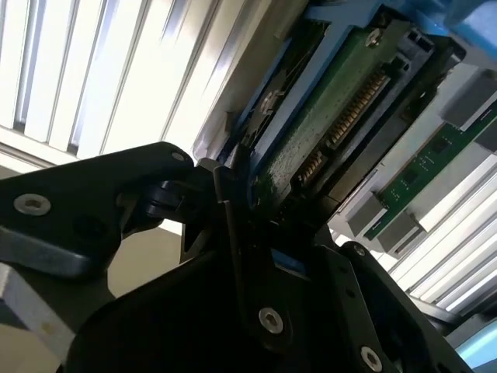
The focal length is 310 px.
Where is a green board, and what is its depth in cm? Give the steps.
Location: (449, 141)
Opposite edges: (416, 154), (436, 175)
Apparent size = √((436 - 416)² + (175 - 154)²) = 29 px
Physical size ≈ 2.1 cm
Distance from the camera = focal length · physical size / apparent size = 310 · 2.1 / 29 = 22.4 cm
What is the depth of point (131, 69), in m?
0.216
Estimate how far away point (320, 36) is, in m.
0.126
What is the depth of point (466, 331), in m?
0.322
